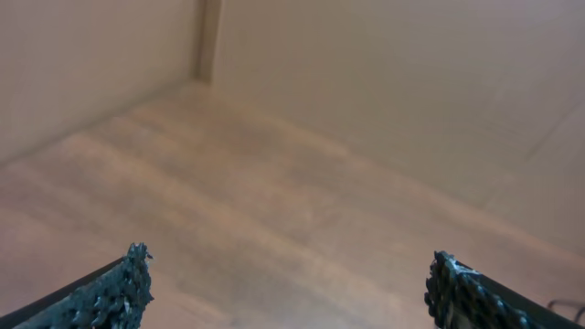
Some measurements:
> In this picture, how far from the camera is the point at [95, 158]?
Depth: 55.1 centimetres.
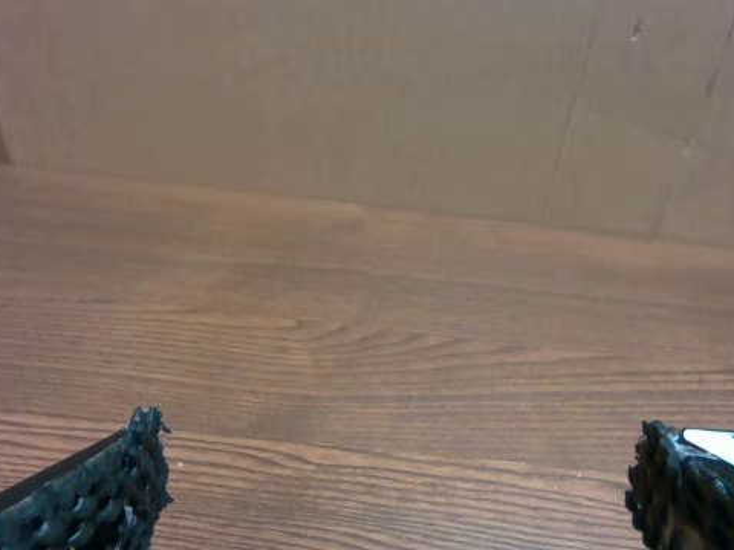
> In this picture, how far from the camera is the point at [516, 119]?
Depth: 55.5 centimetres.
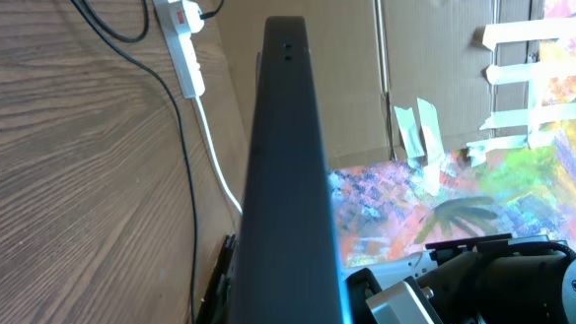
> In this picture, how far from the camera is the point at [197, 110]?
Depth: 60.4 centimetres.
